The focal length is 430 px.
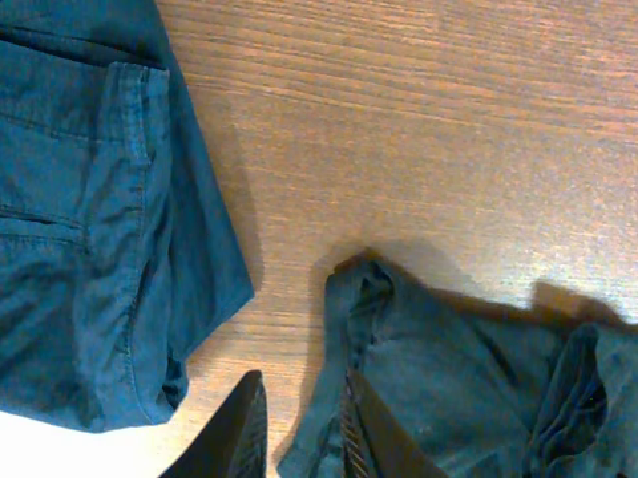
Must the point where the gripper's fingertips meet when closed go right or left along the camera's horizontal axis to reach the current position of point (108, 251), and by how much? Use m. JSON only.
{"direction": "left", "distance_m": 0.113}

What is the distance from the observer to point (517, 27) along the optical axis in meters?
0.26

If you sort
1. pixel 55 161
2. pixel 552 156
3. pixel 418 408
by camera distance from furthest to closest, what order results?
pixel 418 408, pixel 552 156, pixel 55 161

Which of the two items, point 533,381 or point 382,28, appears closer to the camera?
point 382,28

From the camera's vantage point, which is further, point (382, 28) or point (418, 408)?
point (418, 408)

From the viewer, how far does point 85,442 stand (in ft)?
1.00

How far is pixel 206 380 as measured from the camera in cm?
30.1

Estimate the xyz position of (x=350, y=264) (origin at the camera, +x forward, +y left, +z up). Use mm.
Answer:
(289, -21, -17)

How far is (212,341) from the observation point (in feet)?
0.97

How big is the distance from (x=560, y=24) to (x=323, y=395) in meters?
0.28

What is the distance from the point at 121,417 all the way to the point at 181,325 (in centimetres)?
6.2

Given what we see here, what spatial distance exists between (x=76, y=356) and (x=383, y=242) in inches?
7.98

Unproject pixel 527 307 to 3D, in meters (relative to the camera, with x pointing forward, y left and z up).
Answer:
(0.303, -0.145, -0.048)

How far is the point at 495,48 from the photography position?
0.27 metres

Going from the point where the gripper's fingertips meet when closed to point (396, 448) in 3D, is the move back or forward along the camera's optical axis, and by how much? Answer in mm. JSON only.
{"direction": "back", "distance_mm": 33}

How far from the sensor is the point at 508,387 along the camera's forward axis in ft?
0.96

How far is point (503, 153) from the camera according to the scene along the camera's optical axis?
279mm

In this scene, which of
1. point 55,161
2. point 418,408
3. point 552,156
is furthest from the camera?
point 418,408

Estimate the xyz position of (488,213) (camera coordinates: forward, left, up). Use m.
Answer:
(0.287, -0.112, 0.017)

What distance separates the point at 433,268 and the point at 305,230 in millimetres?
91

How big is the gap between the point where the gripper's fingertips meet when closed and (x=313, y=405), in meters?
0.23

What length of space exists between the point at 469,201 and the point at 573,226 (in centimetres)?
7.5

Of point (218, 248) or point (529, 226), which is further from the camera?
point (529, 226)

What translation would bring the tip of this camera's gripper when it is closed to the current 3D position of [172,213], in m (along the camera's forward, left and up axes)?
(0.153, 0.081, 0.049)

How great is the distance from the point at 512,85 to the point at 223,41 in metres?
0.18

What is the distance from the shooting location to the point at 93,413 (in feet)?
0.81

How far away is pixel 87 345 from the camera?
244 mm
